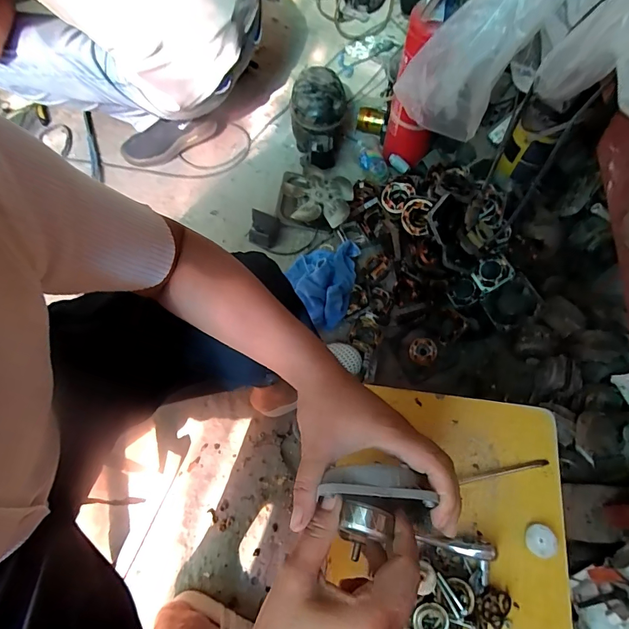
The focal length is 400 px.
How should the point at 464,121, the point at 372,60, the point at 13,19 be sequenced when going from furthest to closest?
the point at 372,60
the point at 13,19
the point at 464,121

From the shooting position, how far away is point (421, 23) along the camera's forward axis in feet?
2.901

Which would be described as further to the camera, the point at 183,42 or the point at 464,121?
the point at 183,42

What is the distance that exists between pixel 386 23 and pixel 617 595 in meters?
1.708

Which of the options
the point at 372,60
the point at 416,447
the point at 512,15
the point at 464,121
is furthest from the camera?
the point at 372,60

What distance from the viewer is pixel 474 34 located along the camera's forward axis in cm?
55.4

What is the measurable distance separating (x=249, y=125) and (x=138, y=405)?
1.026m

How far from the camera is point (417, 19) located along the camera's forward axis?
34.47 inches

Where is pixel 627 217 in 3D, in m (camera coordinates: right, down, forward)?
(0.298, -0.091, 0.393)

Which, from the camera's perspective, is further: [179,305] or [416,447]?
[179,305]

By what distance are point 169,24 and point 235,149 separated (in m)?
0.404

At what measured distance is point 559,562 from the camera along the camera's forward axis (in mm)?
375

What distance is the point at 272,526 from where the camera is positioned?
2.540ft

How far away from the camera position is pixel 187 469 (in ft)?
2.632

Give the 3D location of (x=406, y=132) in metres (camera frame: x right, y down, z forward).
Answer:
(0.241, -0.473, 1.101)

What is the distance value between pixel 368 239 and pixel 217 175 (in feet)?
1.522

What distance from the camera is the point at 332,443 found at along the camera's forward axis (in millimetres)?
289

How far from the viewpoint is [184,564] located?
751mm

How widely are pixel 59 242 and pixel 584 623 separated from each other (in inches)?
36.22

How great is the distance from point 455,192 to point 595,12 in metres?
0.484

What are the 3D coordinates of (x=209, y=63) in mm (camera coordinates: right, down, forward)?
(-226, -532, 911)

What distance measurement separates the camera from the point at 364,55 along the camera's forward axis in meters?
1.427

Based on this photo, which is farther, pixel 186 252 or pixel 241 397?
pixel 241 397
